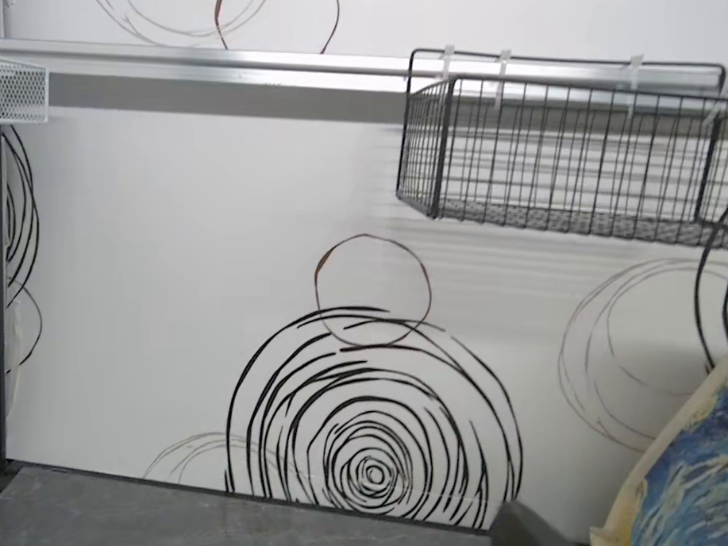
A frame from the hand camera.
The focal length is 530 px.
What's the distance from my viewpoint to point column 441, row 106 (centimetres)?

I'd estimate 50.7 centimetres.

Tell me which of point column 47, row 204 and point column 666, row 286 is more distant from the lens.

Point column 666, row 286 is further away.

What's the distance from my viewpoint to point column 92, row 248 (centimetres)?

I'd say 54.3 centimetres.

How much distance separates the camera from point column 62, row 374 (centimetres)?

Around 56.4 centimetres.

